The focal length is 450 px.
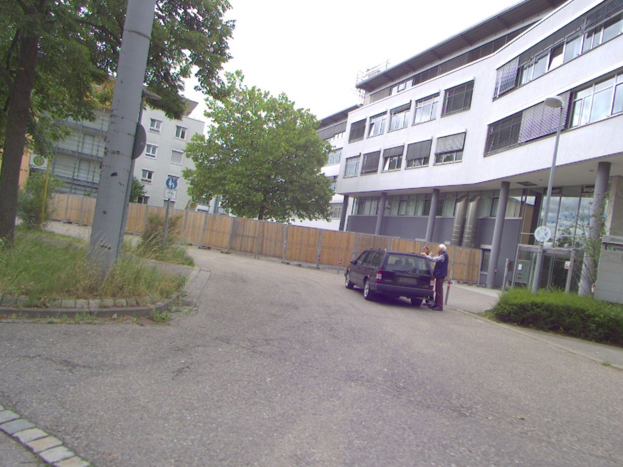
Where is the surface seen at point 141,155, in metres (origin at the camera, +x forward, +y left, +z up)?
(7.83, 2.77, 1.24)

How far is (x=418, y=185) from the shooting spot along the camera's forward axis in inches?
1352

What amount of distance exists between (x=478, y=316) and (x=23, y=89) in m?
11.9

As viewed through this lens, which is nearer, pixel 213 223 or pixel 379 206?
pixel 213 223

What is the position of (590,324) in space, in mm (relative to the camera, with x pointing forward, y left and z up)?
(9982, -6647, -2074)

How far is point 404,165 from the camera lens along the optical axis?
1442 inches

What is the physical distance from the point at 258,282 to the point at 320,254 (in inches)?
463

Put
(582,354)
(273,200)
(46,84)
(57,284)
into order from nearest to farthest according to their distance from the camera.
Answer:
(57,284)
(582,354)
(46,84)
(273,200)

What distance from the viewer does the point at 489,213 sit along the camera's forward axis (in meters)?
29.5

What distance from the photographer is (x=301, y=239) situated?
25.7 metres

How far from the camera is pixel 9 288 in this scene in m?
6.88

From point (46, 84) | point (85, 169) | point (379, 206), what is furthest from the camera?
point (85, 169)

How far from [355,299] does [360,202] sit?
34418 mm

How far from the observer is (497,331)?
9.58 metres

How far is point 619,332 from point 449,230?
23318mm

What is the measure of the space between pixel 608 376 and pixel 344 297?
7.19 m

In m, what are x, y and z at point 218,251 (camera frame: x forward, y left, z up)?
(28.61, 5.66, -1.12)

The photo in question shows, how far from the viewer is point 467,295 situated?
748 inches

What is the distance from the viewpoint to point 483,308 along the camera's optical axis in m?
14.6

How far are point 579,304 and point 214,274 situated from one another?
33.1 ft

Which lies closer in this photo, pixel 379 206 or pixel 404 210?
pixel 404 210

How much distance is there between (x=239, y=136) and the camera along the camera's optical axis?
4195 centimetres

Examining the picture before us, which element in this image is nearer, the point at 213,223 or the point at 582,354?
the point at 582,354
